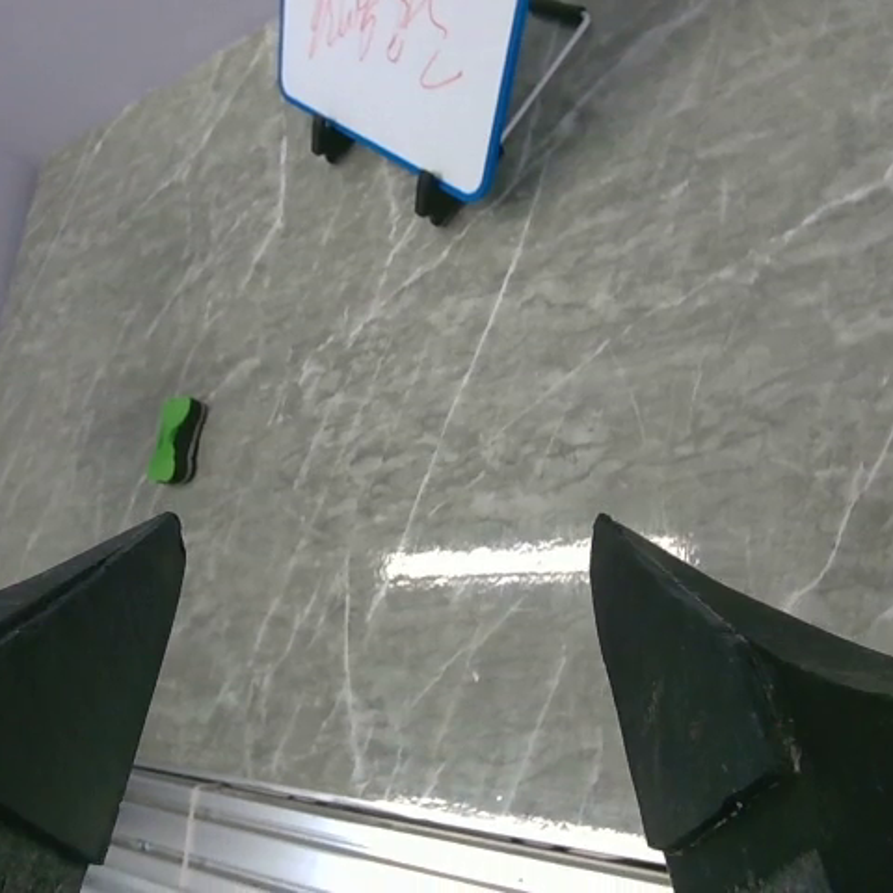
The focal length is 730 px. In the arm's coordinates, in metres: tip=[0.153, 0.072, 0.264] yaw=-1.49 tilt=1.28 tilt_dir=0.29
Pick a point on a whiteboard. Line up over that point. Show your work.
Whiteboard: at (413, 75)
Spot straight below the gripper: (711, 629)
Error right in the picture ≈ -0.132 m
Error up in the picture ≈ 0.369 m
Picture right, in the arm's axes = (cos(yaw), sin(yaw)) = (cos(-1.49), sin(-1.49)) = (0.081, -0.997)
Picture up, in the arm's axes = (-sin(yaw), cos(yaw)) = (0.997, 0.081)
Move = error right × picture right + error up × picture up = -0.132 × (0.081, -0.997) + 0.369 × (0.997, 0.081) = (0.357, 0.161) m
Goal = tip + move = (0.153, 0.072) + (0.357, 0.161) = (0.510, 0.233) m
Length of the move = √(0.357² + 0.161²) = 0.392 m
Already lined up (within 0.02 m)? 0.392 ≥ 0.02, so no
